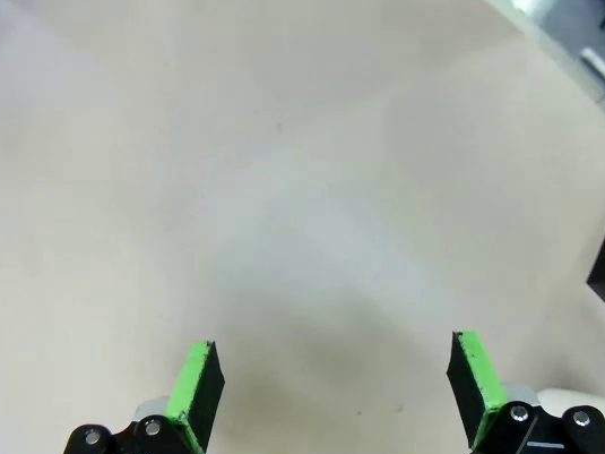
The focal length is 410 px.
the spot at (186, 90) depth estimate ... 0.255 m
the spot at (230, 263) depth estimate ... 0.244 m
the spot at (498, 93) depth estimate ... 0.277 m
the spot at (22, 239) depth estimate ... 0.232 m
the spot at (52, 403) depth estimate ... 0.221 m
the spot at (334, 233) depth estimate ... 0.252 m
